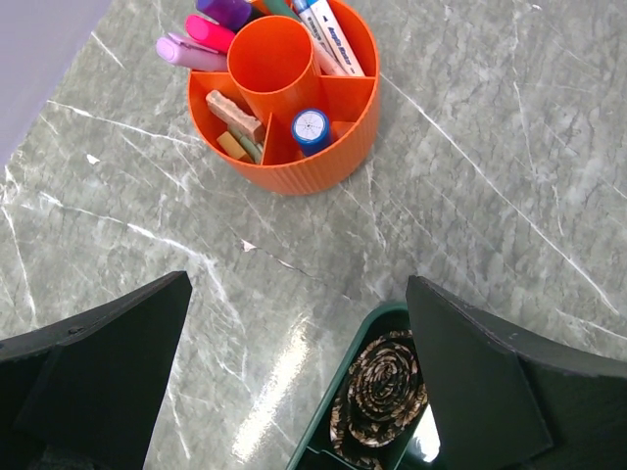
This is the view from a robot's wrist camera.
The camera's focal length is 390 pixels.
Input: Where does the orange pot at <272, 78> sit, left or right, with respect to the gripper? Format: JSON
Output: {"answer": "left"}
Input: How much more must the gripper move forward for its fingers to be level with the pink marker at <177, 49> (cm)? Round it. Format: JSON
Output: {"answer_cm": 19}
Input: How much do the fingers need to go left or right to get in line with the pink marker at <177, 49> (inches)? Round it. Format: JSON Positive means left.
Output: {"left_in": 4}
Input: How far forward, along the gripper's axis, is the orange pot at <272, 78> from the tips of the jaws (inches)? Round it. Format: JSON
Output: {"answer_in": 8}
